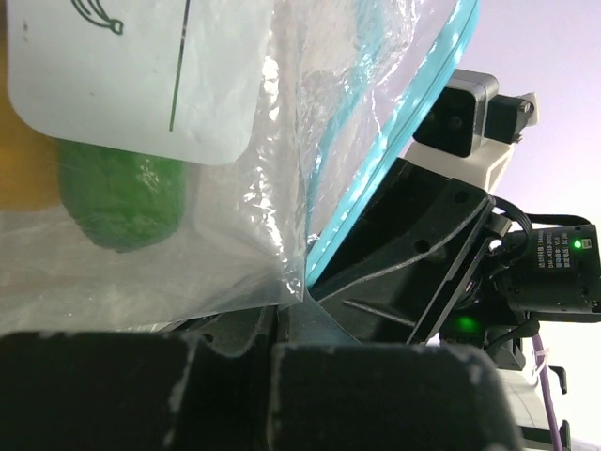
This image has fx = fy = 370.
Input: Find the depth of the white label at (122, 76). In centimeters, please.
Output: 9 cm.
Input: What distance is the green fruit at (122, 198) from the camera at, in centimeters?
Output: 11 cm.
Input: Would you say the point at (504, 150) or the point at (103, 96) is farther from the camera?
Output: The point at (504, 150).
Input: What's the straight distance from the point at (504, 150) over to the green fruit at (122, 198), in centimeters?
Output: 20 cm.
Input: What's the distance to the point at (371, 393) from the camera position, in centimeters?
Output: 3 cm.
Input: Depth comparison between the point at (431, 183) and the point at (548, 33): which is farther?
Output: The point at (548, 33).
